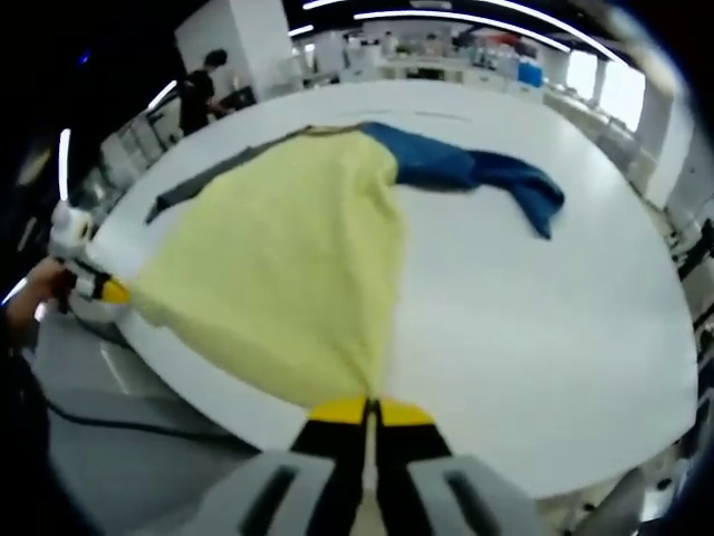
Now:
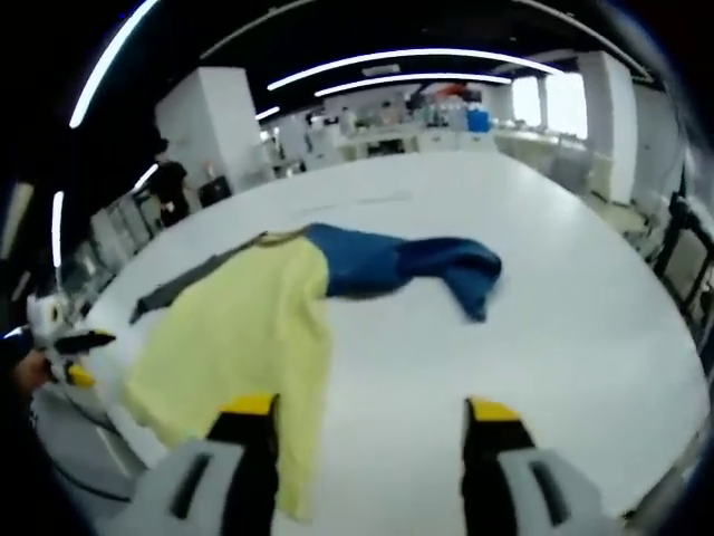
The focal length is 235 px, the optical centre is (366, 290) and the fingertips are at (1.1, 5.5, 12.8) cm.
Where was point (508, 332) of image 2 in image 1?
[569, 257]
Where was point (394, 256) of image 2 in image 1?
[468, 159]
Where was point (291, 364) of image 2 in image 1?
[361, 241]
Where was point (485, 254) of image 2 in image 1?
[550, 183]
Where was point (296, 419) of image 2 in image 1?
[366, 302]
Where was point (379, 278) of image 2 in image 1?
[455, 175]
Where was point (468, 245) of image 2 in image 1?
[534, 170]
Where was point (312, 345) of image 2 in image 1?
[384, 225]
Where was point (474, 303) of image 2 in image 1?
[542, 221]
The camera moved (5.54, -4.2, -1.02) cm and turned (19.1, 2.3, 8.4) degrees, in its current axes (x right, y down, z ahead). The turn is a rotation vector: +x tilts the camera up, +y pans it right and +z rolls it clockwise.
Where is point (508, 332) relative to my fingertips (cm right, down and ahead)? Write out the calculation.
In image 1: (569, 257)
Lens distortion: too large to triangulate
Estimated depth: about 18.8 cm
Right of the camera: about 13.2 cm
Down from the camera: about 3.9 cm
From the fingertips = (right, down, depth) - fingertips = (13.2, 3.9, 18.8) - (1.1, 5.5, 12.8) = (12.1, -1.6, 6.0) cm
Would closing now pinch that exact spot? no
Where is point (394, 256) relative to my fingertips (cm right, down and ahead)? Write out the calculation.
In image 1: (468, 159)
Lens distortion: too large to triangulate
Estimated depth: about 26.7 cm
Right of the camera = (x - centre x) * depth / focal length = (394 - 366) * 26.7 / 235 = 3.2 cm
Down from the camera = (y - centre y) * depth / focal length = (256 - 290) * 26.7 / 235 = -3.9 cm
From the fingertips = (right, down, depth) - fingertips = (3.2, -3.9, 26.7) - (1.1, 5.5, 12.8) = (2.1, -9.4, 13.9) cm
Would closing now pinch that exact spot? no
